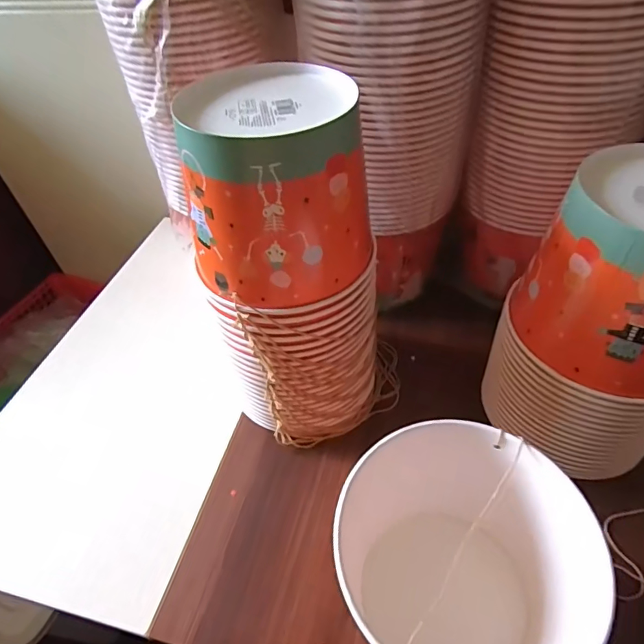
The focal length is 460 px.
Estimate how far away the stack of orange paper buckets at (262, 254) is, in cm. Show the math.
Opposite edges: (261, 64), (302, 445)
True size ≈ 35.1 cm
Size in pixels = √((302 - 261)² + (445 - 64)²) = 383 px
Depth = focal length · true size / size in pixels = 460 · 35.1 / 383 = 42.2 cm
